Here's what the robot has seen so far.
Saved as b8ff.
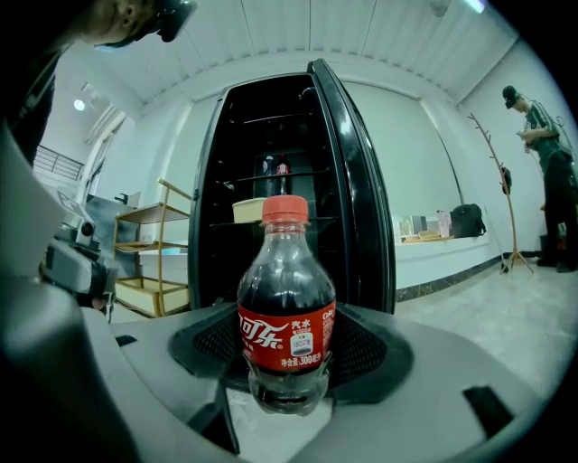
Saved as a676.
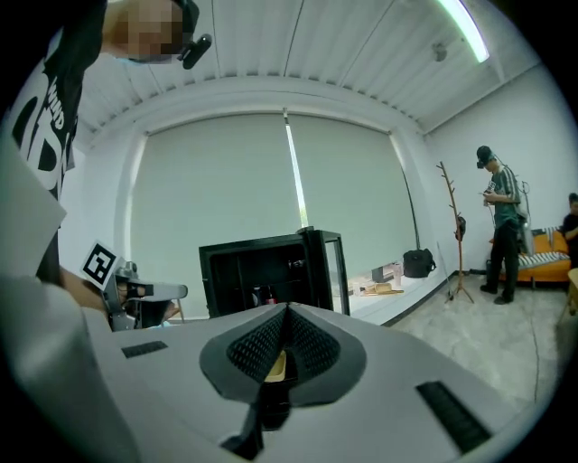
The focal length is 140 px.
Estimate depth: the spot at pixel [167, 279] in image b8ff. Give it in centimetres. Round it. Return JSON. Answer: {"result_cm": 79}
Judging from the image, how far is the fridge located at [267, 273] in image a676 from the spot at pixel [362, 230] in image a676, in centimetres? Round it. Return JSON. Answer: {"result_cm": 113}
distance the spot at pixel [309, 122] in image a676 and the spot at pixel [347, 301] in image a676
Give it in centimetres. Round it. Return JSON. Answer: {"result_cm": 186}
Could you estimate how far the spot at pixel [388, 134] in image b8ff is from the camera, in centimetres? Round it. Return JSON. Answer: {"result_cm": 105}
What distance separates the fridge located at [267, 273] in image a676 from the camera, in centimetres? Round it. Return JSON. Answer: {"result_cm": 73}
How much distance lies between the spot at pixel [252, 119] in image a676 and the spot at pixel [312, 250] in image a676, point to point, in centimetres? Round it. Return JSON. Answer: {"result_cm": 165}
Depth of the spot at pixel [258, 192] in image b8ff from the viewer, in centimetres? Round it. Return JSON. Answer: {"result_cm": 60}
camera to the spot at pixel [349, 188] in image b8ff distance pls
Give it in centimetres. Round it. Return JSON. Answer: {"result_cm": 25}
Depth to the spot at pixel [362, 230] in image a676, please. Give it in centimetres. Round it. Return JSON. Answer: {"result_cm": 135}
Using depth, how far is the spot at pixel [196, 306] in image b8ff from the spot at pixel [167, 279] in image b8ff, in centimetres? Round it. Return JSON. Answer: {"result_cm": 90}
